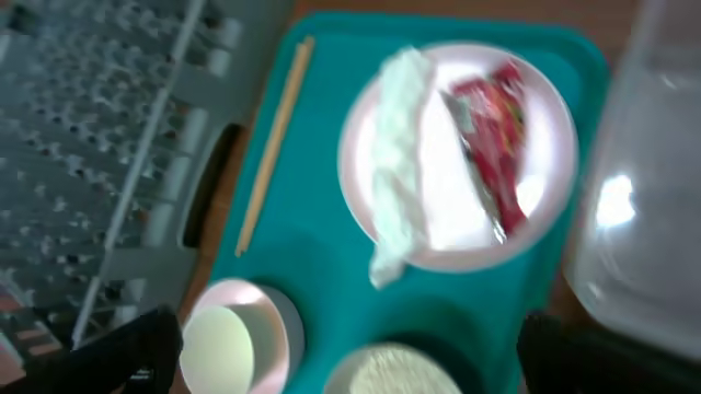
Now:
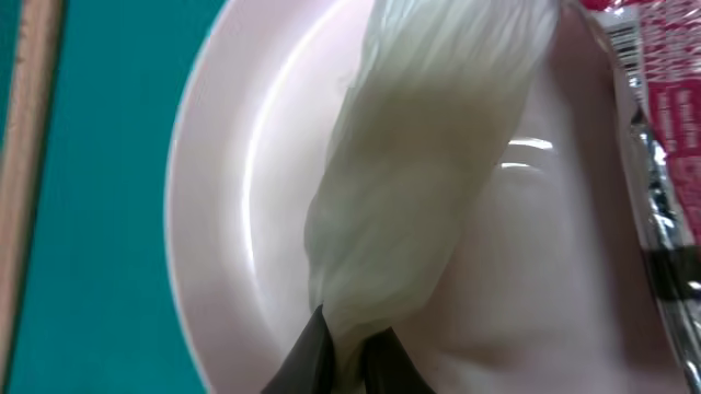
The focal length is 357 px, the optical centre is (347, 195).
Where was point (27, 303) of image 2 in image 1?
[270, 199]
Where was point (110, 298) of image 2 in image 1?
[306, 194]
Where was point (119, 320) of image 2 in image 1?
[309, 203]
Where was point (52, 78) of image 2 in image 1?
[294, 115]
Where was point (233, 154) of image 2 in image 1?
[364, 138]
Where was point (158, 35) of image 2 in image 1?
[338, 101]
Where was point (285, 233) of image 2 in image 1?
[378, 164]
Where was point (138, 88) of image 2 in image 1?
[328, 118]
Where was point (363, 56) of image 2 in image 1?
[407, 109]
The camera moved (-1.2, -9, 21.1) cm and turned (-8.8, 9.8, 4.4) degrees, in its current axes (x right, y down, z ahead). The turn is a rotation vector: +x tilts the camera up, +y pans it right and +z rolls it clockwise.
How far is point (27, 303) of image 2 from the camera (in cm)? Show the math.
Match in image 1: (270, 199)
Lens distortion: small
Without the rotation = (270, 199) rotated by (8.8, -9.8, -4.4) degrees = (200, 151)
Shift in x = 200 - 27 = 173 px
Pixels from centre = 200 - 347 = -147 px
Depth = (focal length * move right - pixels from centre * move ahead) / shift = (357 * (-1.2) - (-147) * 21.1) / 173 = (-428.4 - (-3101.7)) / 173 = 2673.3 / 173 = 15.5 cm
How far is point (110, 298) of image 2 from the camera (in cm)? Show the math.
Match in image 1: (306, 194)
Lens distortion: small
Without the rotation = (306, 194) rotated by (8.8, -9.8, -4.4) degrees = (239, 143)
Shift in y = 143 - 298 = -155 px
Pixels from centre = 143 - 195 = -52 px
Depth = (focal length * move down - pixels from centre * move ahead) / shift = (357 * (-9) - (-52) * 21.1) / (-155) = (-3213 - (-1097.2)) / (-155) = -2115.8 / (-155) = 13.7 cm
